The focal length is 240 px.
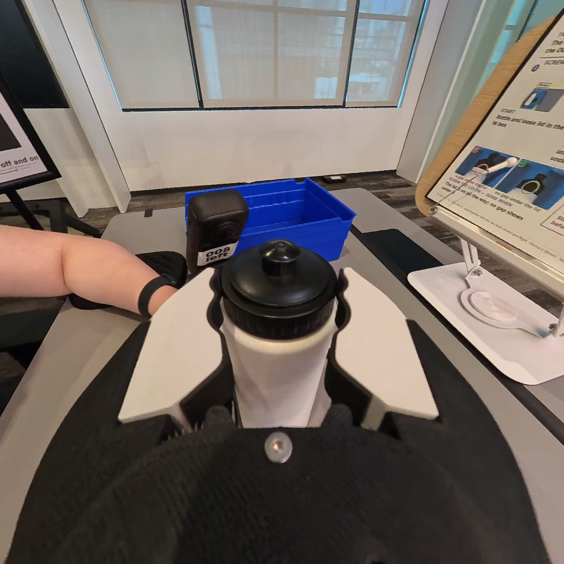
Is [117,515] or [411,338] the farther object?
[411,338]

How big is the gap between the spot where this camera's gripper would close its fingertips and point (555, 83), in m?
0.38

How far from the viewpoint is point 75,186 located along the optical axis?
220.6 cm

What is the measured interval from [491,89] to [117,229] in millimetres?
742

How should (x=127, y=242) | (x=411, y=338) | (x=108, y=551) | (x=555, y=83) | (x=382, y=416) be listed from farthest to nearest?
(x=127, y=242), (x=555, y=83), (x=411, y=338), (x=382, y=416), (x=108, y=551)

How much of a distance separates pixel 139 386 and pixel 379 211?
71.4cm

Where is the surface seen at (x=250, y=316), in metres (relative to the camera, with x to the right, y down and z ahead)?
(-0.015, 0.017, 0.114)

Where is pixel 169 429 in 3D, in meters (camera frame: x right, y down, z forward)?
(-0.029, 0.038, 0.060)

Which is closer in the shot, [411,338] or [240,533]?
[240,533]

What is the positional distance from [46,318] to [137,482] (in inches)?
25.85

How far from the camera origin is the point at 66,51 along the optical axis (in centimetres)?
177.2

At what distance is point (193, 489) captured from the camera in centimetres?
4.4

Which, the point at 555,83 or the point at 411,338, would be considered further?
the point at 555,83

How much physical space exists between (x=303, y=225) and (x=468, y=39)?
3289 mm

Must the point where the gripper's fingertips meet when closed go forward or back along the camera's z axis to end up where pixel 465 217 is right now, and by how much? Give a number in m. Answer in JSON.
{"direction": "forward", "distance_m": 0.171}

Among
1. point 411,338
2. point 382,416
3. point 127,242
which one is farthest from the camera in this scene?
point 127,242

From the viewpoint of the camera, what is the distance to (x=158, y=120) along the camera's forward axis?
2258 mm

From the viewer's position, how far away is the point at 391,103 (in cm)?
279.8

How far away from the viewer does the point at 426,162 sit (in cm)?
305.4

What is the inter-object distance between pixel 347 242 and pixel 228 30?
2.68 meters

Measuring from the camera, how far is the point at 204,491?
4.4 centimetres

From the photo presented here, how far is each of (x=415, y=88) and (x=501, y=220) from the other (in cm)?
347.3

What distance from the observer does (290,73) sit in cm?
237.8

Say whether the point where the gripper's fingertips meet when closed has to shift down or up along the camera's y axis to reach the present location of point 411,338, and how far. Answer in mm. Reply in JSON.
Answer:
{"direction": "down", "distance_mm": 26}

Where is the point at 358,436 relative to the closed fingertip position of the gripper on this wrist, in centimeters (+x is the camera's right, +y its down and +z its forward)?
(1.8, 4.0, -9.3)

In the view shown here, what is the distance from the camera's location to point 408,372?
0.07 m

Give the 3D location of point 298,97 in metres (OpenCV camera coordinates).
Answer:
(0.177, -1.961, 2.521)
